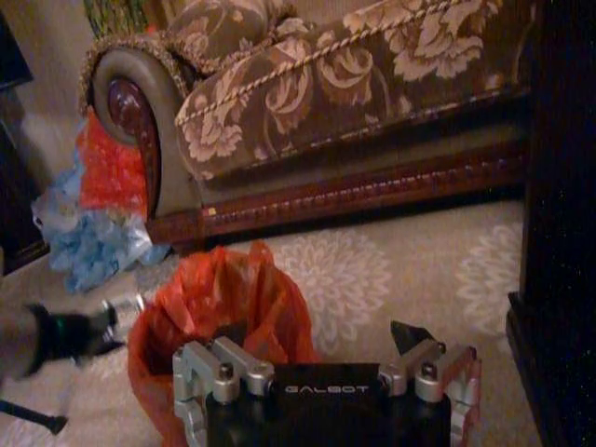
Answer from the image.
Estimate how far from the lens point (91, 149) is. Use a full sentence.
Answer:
The depth of point (91, 149) is 141.1cm.
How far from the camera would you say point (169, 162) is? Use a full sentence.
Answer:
From the viewpoint of this photo, point (169, 162) is 103.4cm away.
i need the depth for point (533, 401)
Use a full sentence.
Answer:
The estimated depth of point (533, 401) from the camera is 47.8cm.
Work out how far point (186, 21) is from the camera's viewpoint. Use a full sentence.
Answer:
The image puts point (186, 21) at a depth of 96.6cm.
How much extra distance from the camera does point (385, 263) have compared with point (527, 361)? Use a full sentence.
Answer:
Along the optical axis, point (385, 263) is offset behind point (527, 361) by 36.1cm.
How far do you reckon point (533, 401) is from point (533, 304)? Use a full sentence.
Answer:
In the real scene, point (533, 401) and point (533, 304) are separated by 12.6cm, point to point.
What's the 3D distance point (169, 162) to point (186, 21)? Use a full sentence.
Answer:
The straight-line distance between point (169, 162) and point (186, 21) is 34.6cm.
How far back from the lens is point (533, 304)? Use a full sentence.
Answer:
The distance between the camera and point (533, 304) comes out to 53.3cm.
